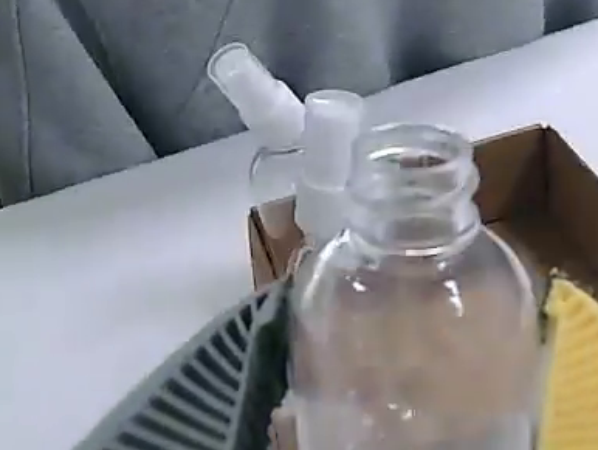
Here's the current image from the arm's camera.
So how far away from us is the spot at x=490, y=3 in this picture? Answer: Close to 50 cm.
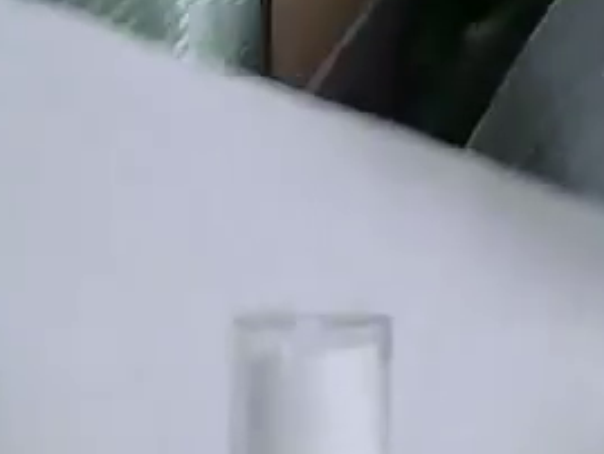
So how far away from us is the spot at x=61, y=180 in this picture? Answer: Close to 43 cm.
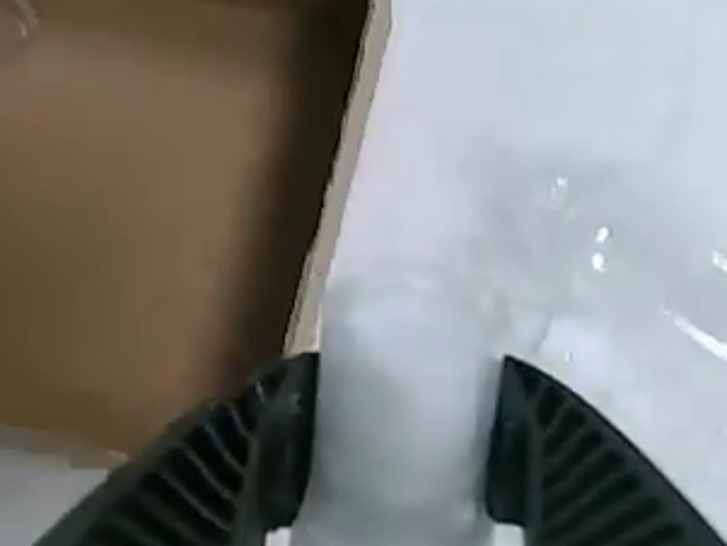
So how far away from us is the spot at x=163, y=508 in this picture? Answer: Close to 11 cm.
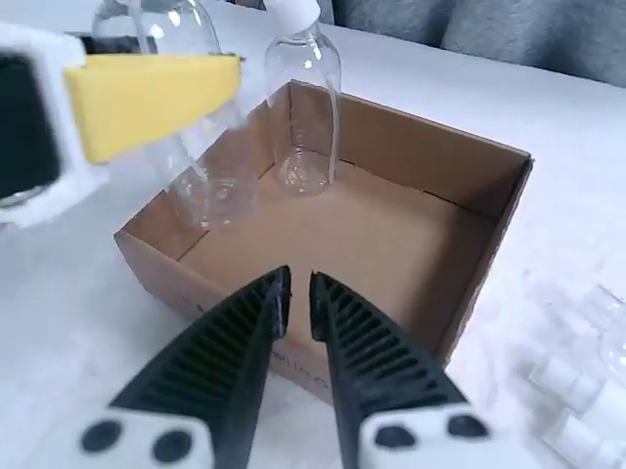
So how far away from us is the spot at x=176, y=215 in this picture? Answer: Close to 25 cm.
